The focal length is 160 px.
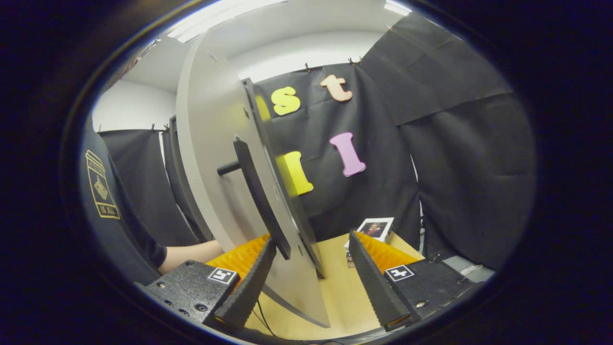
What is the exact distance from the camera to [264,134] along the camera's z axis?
43.9cm

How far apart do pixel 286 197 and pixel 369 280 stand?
398 millimetres

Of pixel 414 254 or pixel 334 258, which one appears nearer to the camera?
pixel 414 254

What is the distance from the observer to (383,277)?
0.215ft

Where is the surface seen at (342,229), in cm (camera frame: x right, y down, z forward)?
(23.7, 41.4, 97.9)

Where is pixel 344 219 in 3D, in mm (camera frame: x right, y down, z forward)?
(242, 329, 977)

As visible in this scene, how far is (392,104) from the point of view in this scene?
869mm

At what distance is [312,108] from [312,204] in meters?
0.743

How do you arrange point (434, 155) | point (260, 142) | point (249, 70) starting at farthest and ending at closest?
point (249, 70) → point (434, 155) → point (260, 142)

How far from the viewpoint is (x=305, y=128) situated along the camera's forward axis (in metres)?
0.995

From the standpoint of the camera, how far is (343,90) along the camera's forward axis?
3.052ft

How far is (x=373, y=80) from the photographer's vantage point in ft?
2.922

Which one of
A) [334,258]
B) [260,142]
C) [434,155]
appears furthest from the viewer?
[434,155]

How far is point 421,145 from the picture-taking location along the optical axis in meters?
0.827

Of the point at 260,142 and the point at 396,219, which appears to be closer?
the point at 260,142

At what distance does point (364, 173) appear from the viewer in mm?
959

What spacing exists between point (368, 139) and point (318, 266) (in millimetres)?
889

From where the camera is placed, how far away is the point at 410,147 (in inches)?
35.44

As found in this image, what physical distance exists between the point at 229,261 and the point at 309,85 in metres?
1.211

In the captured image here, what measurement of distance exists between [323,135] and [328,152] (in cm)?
13.3

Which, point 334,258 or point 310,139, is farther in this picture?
point 310,139

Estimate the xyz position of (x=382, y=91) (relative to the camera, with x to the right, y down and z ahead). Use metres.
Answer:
(0.552, -0.708, 0.879)

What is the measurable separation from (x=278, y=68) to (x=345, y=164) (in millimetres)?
1029
